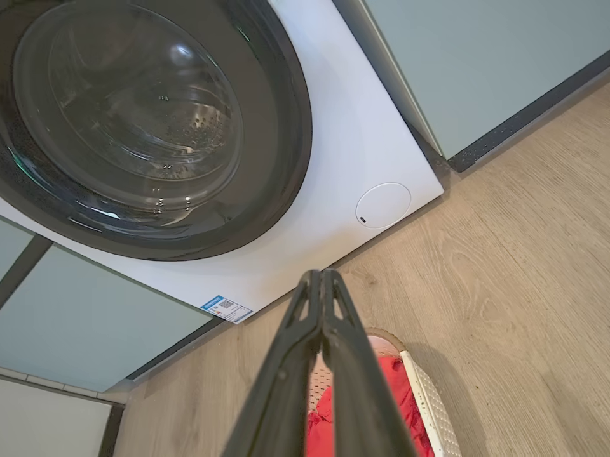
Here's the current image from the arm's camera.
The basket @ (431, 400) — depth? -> Estimated at 33.8 centimetres.
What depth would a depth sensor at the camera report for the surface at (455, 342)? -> 47.9 centimetres.
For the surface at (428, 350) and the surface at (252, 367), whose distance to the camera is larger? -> The farther one is the surface at (252, 367).
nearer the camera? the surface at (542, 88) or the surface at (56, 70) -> The surface at (56, 70) is closer to the camera.
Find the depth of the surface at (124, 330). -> Looks like 79.1 centimetres.
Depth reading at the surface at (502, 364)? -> Close to 42.4 centimetres.
